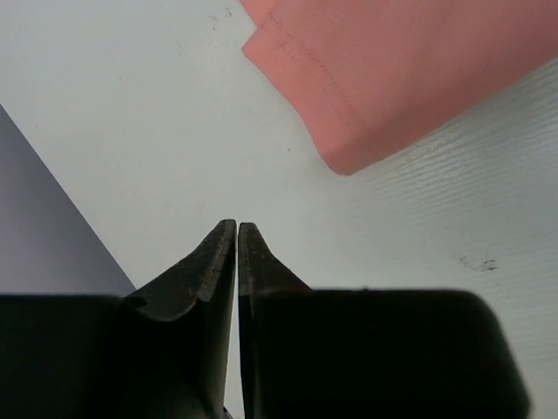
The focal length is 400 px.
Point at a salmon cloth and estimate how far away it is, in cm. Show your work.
Position in the image: (387, 33)
Edge pixels: (246, 54), (557, 54)
Size in pixels = 557 - 246 = 311 px
Physical size ≈ 13.7 cm
Depth = focal length * physical size / size in pixels = 400 * 13.7 / 311 = 17.6 cm
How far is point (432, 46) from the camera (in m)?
0.17
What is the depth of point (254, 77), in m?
0.22
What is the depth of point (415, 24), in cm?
16.8
